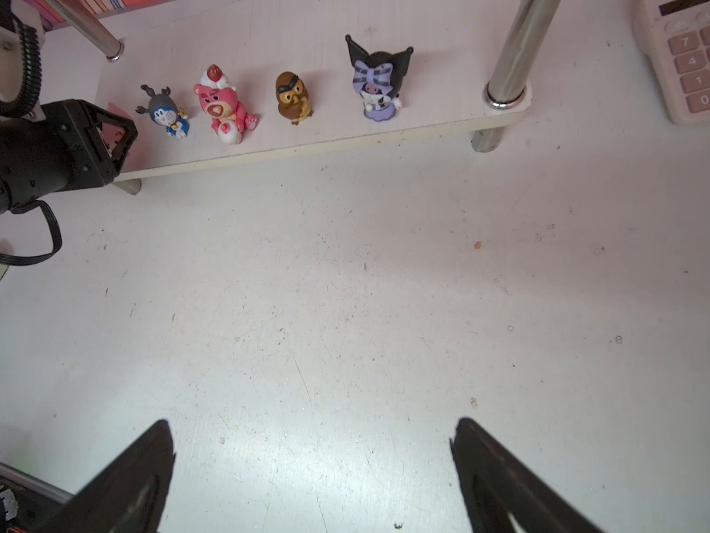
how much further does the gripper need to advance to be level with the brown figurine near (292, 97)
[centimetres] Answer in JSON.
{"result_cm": 25.0}
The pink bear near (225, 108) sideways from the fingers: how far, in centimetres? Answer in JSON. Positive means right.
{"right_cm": -8.7}
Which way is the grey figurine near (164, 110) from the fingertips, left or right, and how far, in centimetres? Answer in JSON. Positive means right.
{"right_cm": -16.0}
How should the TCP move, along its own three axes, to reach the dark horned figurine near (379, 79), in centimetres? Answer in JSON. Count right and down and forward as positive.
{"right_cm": 5.0, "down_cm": -10.5, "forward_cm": 20.4}
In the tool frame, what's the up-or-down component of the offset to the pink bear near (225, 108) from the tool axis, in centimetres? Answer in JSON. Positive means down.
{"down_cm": -8.6}
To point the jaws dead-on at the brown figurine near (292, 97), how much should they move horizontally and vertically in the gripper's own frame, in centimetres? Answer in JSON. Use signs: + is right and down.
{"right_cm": -2.0, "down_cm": -9.5}
